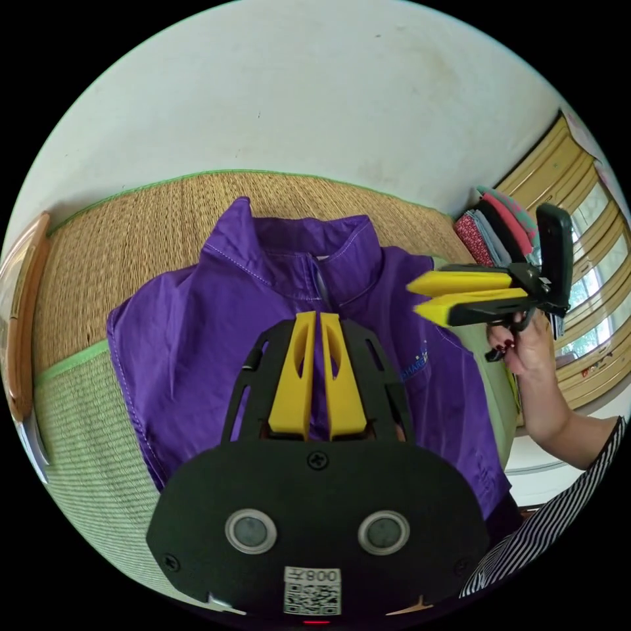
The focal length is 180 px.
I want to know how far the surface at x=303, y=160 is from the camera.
32.2 cm.
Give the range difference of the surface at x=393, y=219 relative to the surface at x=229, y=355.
28.9 cm.
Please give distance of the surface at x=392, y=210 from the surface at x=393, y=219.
6.7 cm.
